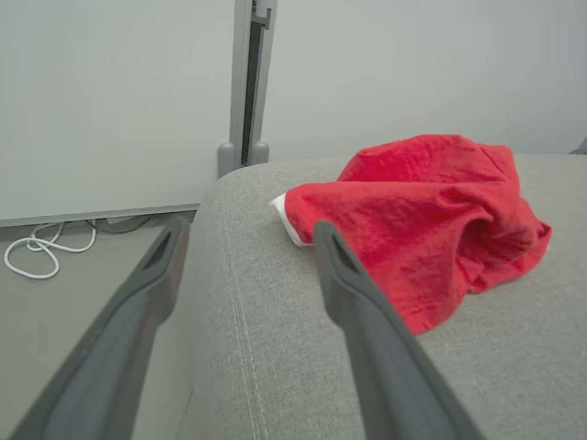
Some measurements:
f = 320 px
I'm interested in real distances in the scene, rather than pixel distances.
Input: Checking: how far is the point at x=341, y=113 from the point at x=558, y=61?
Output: 57.6 cm
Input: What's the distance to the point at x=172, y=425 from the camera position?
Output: 45.8 cm
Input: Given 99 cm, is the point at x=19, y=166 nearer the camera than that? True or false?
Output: True
